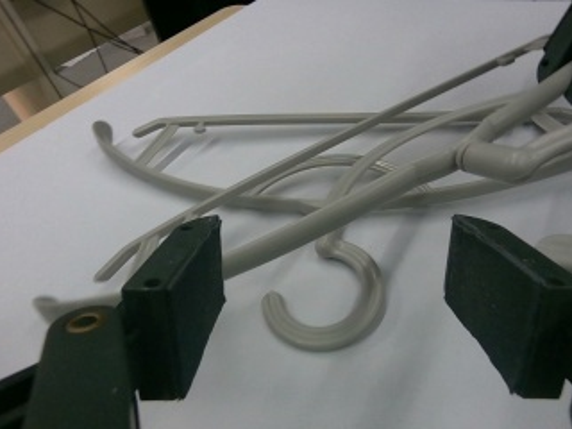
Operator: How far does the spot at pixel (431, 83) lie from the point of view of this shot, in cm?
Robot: 34.0 centimetres.
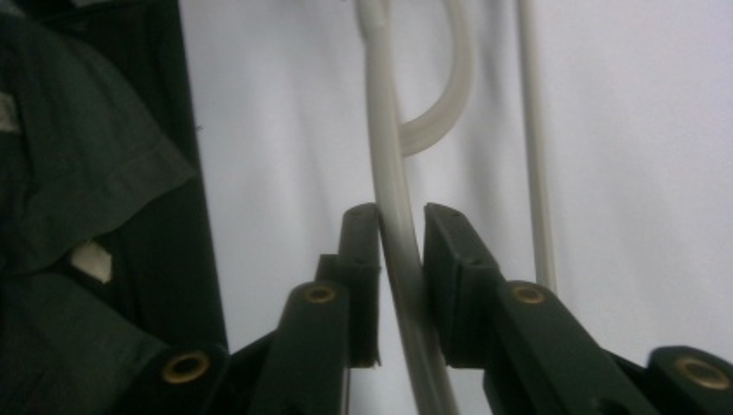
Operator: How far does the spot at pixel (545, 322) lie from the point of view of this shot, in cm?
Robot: 6.0 centimetres.
